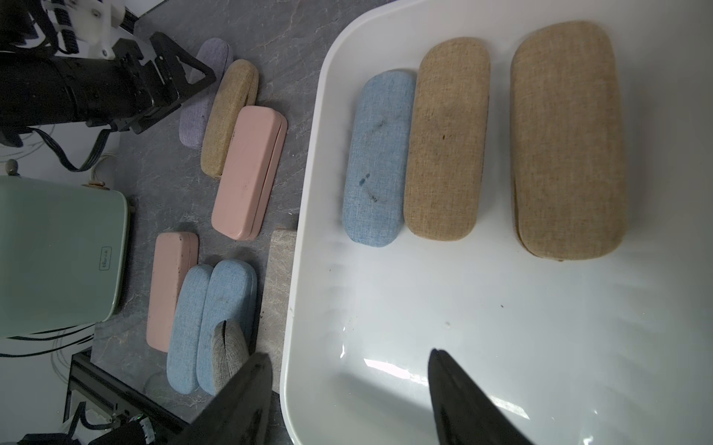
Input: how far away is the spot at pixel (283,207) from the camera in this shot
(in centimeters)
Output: 32.4
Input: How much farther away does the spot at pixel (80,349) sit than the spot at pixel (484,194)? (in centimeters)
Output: 32.6
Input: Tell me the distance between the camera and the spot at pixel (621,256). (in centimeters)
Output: 17.6
